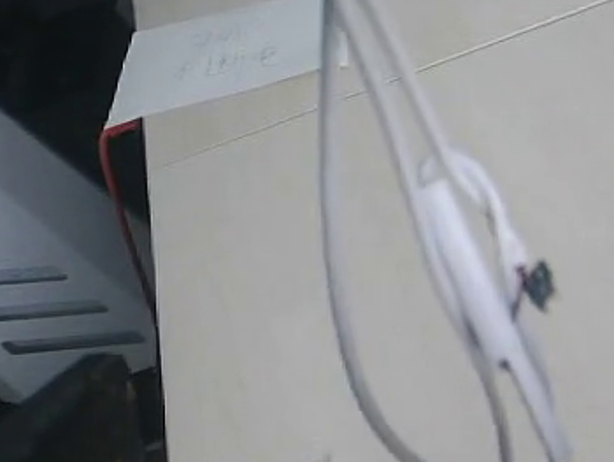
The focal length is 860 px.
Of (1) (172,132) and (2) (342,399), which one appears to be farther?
(1) (172,132)

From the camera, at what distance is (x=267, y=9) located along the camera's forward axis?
0.765 meters

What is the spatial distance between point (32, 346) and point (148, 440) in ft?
0.825

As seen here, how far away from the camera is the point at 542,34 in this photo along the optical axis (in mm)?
611

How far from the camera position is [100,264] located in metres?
1.240

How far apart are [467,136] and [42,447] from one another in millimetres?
491

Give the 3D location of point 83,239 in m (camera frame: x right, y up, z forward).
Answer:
(-0.302, -0.010, 1.219)

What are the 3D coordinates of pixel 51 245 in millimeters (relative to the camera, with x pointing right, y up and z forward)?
(-342, -17, 1214)

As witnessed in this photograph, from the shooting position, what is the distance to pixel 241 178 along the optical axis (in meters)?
0.607

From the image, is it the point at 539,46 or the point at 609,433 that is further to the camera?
the point at 539,46

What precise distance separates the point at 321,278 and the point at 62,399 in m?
0.413

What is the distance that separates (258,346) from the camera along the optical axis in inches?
19.59

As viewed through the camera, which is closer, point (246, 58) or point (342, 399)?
point (342, 399)

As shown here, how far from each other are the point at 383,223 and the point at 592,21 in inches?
9.01

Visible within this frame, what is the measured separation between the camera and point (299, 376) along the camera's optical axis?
1.554ft

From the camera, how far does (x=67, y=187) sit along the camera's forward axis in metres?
1.179

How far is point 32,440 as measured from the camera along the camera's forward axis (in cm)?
9.7

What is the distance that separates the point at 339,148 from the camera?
587mm

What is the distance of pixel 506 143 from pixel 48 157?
757 millimetres

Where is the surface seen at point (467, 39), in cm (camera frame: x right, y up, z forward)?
(12.1, 14.4, 63.7)

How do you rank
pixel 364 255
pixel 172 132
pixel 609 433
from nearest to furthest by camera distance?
pixel 609 433, pixel 364 255, pixel 172 132

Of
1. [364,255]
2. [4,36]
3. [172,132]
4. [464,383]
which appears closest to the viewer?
[464,383]

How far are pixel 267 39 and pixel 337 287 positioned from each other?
308mm
